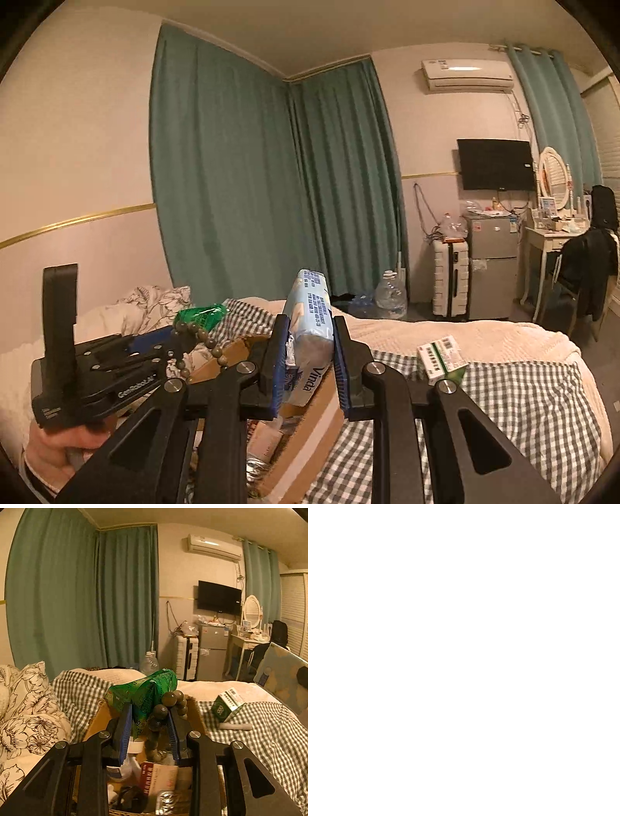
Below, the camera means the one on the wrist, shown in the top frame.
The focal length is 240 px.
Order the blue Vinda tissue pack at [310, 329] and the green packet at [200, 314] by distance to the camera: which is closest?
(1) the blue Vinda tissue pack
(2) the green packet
1
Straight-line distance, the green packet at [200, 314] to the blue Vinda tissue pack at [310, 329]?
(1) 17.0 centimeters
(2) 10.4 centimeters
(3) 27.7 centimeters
1
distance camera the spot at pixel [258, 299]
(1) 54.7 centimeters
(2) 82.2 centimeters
2
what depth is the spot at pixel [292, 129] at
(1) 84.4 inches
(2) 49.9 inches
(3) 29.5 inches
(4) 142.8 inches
1
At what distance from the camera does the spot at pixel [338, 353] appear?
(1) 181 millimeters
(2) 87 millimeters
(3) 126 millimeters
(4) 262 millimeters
2
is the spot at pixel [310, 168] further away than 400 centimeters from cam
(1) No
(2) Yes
1
